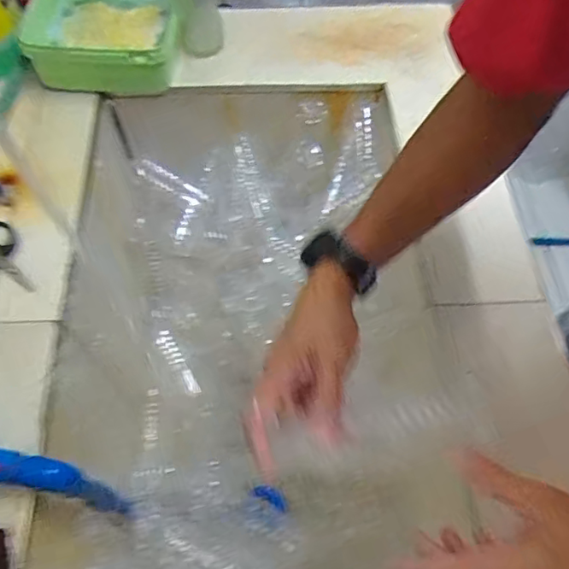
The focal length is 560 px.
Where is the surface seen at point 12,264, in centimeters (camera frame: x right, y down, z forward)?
(-30.0, -2.3, 60.9)

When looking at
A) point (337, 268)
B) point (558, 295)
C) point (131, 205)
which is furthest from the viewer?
point (558, 295)

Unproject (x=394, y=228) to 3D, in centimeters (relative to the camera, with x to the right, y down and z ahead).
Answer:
(9.4, -4.9, 47.8)

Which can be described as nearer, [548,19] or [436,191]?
[548,19]

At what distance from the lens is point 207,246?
851 millimetres

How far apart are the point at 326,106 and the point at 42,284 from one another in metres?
0.436

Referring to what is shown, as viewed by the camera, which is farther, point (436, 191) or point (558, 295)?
point (558, 295)

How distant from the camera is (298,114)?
2.480ft

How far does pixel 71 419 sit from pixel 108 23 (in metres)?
0.565

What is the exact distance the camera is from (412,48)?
0.797 m

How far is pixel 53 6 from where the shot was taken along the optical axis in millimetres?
789

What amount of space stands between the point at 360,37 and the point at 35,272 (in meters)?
0.563

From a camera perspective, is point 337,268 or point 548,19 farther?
point 337,268

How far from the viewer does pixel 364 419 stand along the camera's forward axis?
0.453 metres

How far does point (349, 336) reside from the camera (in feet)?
1.521

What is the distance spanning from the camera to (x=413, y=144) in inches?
18.64

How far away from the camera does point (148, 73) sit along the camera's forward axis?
0.720 metres

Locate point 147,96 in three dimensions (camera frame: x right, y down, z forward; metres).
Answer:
(-0.191, -0.261, 0.762)

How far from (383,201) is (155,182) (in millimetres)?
498

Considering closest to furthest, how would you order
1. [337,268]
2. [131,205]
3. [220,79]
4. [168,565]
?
[337,268] → [168,565] → [220,79] → [131,205]

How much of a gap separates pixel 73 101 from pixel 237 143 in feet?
0.754

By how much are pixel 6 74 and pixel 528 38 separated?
0.649 meters

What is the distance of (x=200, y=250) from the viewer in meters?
0.849
